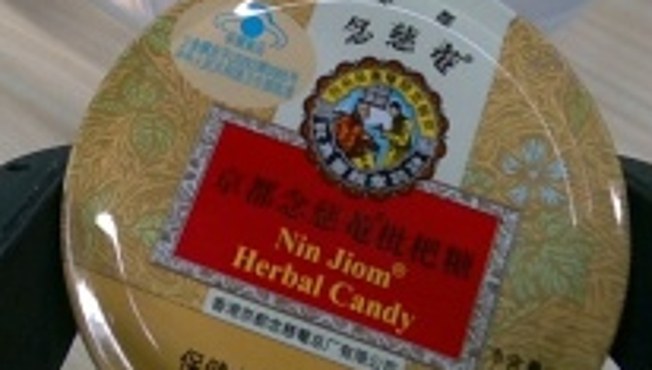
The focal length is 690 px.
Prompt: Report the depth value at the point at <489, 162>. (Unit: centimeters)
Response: 8.2 centimetres

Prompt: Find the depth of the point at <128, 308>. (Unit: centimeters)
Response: 7.7 centimetres

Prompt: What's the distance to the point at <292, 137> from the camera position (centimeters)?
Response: 8.1 centimetres

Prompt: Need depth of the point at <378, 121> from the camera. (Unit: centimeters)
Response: 8.2 centimetres

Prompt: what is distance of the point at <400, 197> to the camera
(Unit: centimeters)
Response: 8.1 centimetres

